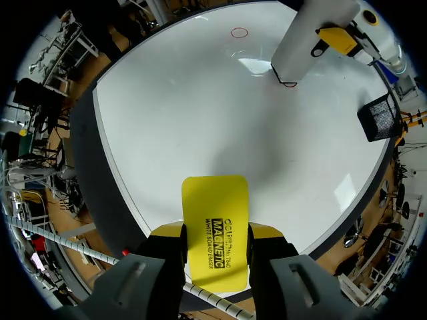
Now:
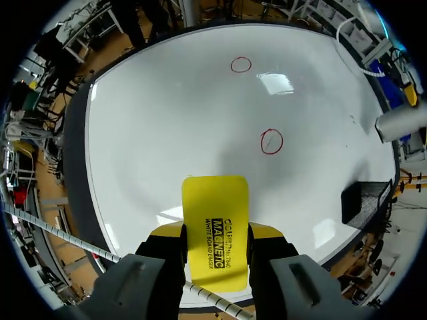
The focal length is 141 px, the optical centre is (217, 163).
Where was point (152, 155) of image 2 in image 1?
[186, 110]
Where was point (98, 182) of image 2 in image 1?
[124, 165]
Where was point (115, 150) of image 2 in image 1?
[141, 122]
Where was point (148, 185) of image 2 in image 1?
[189, 139]
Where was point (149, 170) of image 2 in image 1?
[187, 124]
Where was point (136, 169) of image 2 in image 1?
[171, 130]
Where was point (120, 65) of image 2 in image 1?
[121, 59]
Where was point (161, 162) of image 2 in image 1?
[199, 113]
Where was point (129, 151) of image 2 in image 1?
[158, 117]
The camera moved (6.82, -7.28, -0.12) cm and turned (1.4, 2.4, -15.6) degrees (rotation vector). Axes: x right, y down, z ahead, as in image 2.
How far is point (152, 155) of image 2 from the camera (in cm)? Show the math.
In image 1: (186, 110)
Lens distortion: too large to triangulate
Depth ≈ 20.0 cm
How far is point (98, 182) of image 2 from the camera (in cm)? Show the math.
In image 1: (124, 165)
Lens distortion: too large to triangulate
Depth ≈ 19.9 cm
